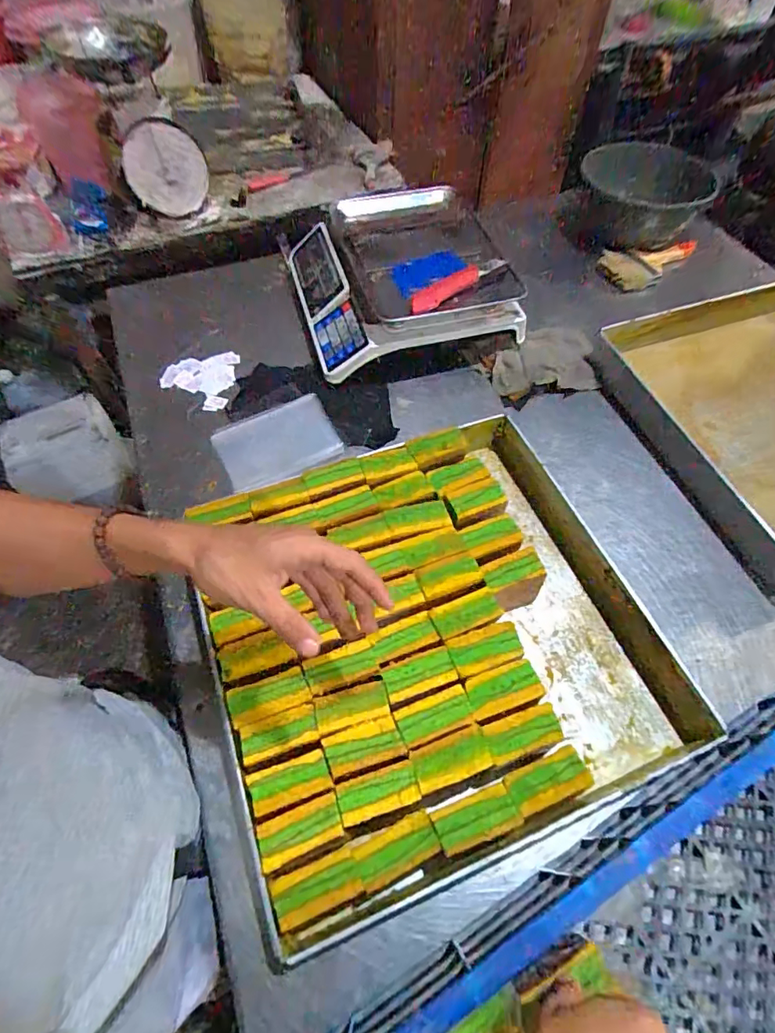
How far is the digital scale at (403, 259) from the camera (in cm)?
82.0
